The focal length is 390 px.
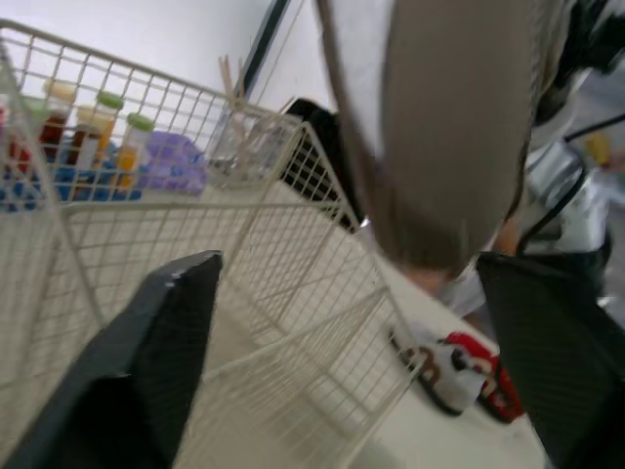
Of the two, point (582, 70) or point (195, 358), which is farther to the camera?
point (582, 70)

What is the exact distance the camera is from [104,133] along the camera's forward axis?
438 mm

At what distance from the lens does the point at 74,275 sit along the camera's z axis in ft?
0.450

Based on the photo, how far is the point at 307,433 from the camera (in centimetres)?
34.2

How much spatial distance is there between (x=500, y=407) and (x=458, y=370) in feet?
0.345

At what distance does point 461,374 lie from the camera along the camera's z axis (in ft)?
1.553

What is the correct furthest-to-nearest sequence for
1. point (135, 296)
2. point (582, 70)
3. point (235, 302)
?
point (235, 302)
point (582, 70)
point (135, 296)

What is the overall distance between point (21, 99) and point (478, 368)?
517mm

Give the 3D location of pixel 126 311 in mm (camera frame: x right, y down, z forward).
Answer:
(-33, 13, 67)

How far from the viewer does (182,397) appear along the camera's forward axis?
7.4cm

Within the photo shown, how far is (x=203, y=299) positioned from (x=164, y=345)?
21 millimetres

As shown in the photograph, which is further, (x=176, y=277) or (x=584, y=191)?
(x=584, y=191)

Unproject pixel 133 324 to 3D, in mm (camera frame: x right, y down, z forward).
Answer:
(-30, 15, 63)

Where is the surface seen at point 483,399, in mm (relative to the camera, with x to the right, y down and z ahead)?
(238, 231, 535)

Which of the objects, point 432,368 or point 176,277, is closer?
point 176,277

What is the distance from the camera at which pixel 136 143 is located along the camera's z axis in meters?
0.497

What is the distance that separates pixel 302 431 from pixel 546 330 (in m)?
0.316

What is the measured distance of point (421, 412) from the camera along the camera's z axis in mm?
452

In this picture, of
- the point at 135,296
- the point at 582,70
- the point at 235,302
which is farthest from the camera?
the point at 235,302

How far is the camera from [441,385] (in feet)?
1.564

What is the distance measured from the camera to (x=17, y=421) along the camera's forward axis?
9.07 inches

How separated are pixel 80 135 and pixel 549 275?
1.576 ft
